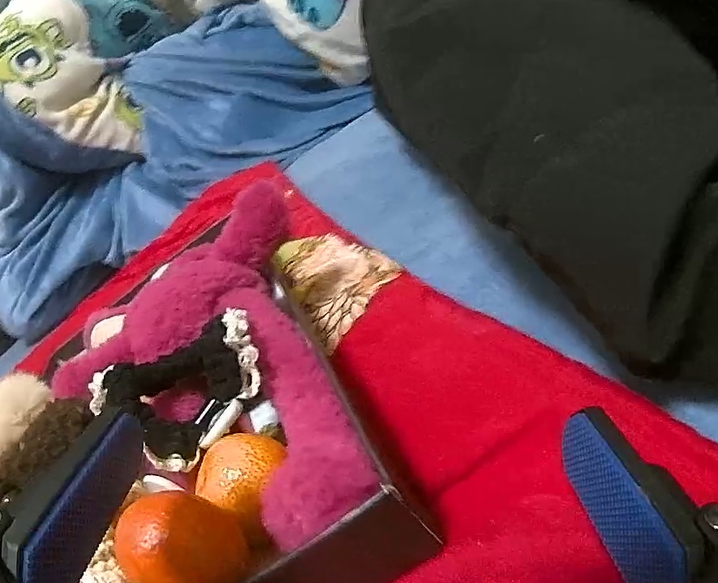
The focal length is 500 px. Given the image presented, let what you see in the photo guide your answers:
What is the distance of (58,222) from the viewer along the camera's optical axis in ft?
2.321

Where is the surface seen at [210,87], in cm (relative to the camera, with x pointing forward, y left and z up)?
(71.6, 23.4, 32.0)

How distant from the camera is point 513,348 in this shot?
0.178 m

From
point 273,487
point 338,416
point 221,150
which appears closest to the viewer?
point 273,487

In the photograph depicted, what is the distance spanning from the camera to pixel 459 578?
11.9 cm

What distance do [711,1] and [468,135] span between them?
0.105 metres

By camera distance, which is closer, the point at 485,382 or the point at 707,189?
the point at 707,189

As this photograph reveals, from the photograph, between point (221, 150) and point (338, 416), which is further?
point (221, 150)

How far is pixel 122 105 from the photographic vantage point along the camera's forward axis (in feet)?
2.354

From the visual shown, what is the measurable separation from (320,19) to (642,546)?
2.371 ft

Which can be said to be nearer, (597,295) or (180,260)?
(597,295)

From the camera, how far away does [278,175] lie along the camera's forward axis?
1.854 feet

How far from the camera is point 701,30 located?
0.416 feet

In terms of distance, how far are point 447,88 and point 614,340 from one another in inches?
4.17

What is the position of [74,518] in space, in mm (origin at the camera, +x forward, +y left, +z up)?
(73, 51, -42)

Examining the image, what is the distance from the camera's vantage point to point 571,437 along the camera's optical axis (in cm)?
10.2

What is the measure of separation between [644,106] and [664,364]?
7.4cm

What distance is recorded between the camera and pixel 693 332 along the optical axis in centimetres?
10.3

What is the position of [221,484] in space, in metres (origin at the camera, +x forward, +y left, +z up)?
(0.145, 0.043, -0.061)

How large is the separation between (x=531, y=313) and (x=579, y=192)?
85mm

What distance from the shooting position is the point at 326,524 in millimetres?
116

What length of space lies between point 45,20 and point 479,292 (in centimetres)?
83.4

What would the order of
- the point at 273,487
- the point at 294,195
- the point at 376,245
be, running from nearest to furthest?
the point at 273,487 < the point at 376,245 < the point at 294,195
